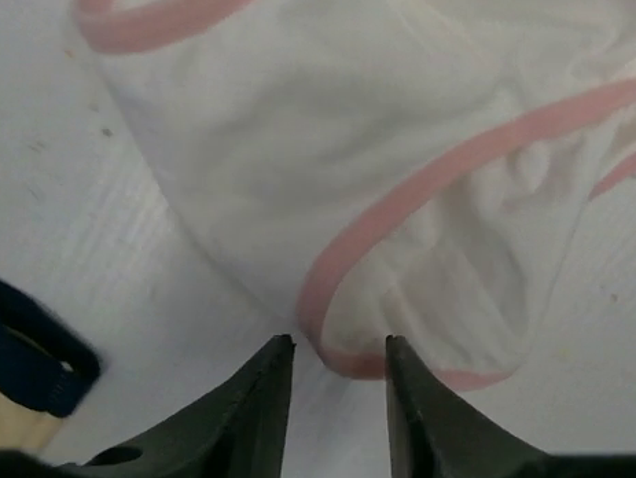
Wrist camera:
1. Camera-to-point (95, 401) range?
About 16.5 centimeters
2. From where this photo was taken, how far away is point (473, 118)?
About 14.6 centimeters
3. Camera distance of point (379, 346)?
About 16.2 centimeters
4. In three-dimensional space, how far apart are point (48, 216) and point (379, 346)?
About 10.0 centimeters
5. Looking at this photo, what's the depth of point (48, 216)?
About 15.2 centimeters
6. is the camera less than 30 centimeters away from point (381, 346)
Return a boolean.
True
